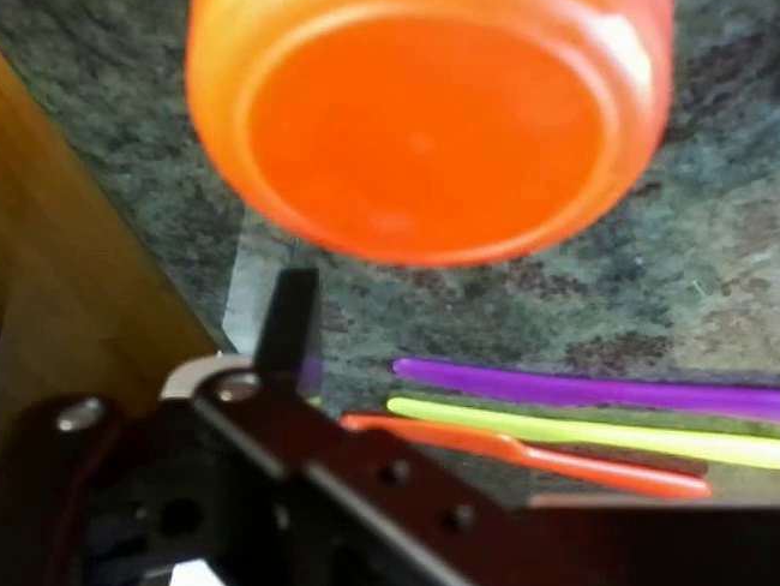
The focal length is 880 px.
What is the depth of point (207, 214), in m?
0.26
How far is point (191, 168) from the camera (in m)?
0.24
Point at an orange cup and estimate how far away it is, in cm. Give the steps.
Location: (429, 126)
Edge pixels: (189, 22), (673, 22)
Span in pixels = 673 − 189 = 484 px
Real span ≈ 5.5 cm
Distance from the camera = focal length × real span ÷ span in pixels = 880 × 5.5 ÷ 484 = 10.0 cm
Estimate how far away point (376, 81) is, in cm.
9.6
